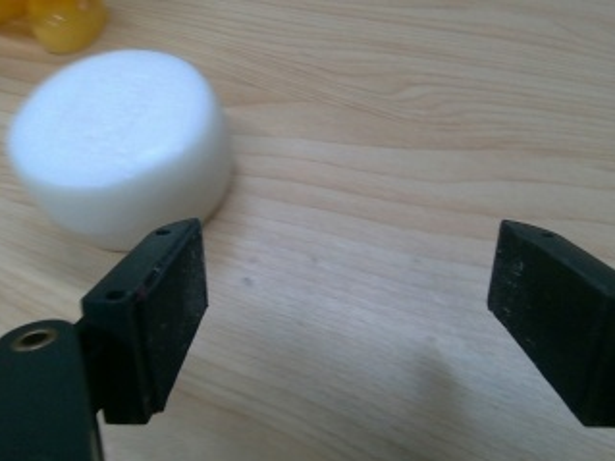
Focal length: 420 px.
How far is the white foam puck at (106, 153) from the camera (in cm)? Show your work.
Actual size: about 6.0 cm
Edges: (24, 185), (220, 109)
Size in pixels = sqrt((220 - 24)^2 + (185 - 109)^2) = 210 px
Distance from the camera = focal length * actual size / size in pixels = 420 * 6.0 / 210 = 12.0 cm
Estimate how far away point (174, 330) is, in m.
0.077
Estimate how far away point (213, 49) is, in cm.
20.2
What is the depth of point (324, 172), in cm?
15.9
